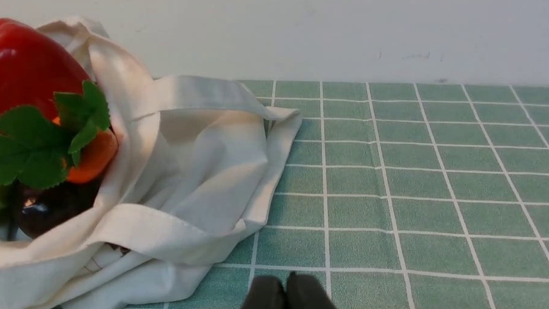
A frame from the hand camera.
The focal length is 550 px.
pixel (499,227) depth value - 44.0 cm
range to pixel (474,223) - 44.3 cm
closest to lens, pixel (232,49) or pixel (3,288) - Pixel (3,288)
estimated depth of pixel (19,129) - 26.6 cm
